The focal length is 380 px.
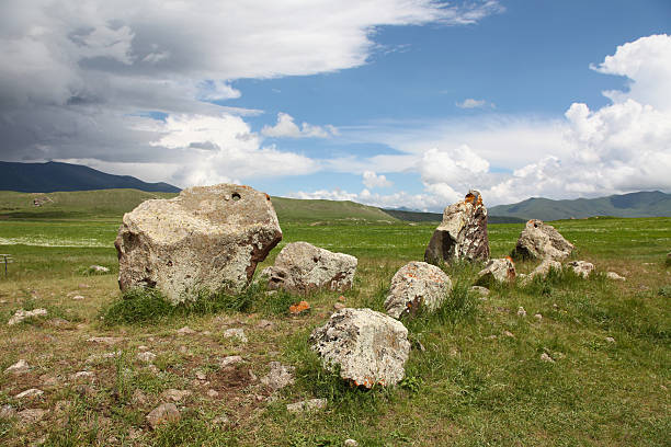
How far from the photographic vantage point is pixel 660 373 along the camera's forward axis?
8.14 meters

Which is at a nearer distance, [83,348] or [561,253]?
[83,348]

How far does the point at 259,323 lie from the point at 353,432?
479 centimetres

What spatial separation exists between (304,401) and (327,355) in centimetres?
95

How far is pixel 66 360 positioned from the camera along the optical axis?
706cm

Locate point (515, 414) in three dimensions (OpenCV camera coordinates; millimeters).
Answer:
(3118, 3307, 6570)

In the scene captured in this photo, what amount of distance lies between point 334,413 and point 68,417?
3.83 m

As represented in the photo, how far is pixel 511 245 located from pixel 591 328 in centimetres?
2648

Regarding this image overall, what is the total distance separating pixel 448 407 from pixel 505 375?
1.83 meters

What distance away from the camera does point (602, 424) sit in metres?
6.43

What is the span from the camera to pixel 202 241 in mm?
11320

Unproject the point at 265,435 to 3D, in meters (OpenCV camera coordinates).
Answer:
(-1.02, 3.10, 5.55)

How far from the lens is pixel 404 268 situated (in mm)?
11234

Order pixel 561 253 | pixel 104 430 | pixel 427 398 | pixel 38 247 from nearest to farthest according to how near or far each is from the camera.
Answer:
pixel 104 430, pixel 427 398, pixel 561 253, pixel 38 247

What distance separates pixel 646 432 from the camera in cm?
620

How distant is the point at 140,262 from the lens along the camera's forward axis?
10.8 metres

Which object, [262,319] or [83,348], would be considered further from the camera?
[262,319]

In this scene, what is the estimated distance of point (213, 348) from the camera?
8039 mm

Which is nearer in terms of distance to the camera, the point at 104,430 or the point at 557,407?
the point at 104,430

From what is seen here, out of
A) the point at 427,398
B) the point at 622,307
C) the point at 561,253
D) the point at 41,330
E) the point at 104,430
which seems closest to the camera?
the point at 104,430

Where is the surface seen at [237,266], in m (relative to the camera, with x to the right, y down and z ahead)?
(-3.06, 1.35, 11.85)

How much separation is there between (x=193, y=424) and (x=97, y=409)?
146 centimetres

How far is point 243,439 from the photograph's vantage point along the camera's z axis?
17.7 feet
